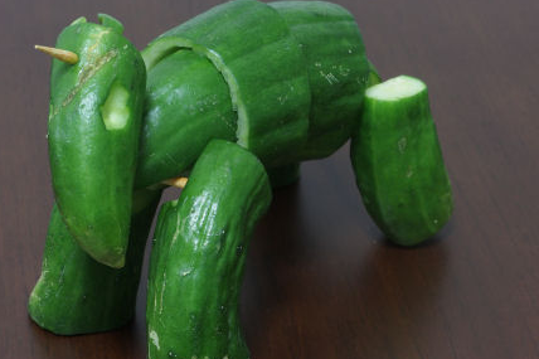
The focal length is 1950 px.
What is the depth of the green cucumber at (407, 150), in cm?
66.8
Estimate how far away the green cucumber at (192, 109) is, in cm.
60.4
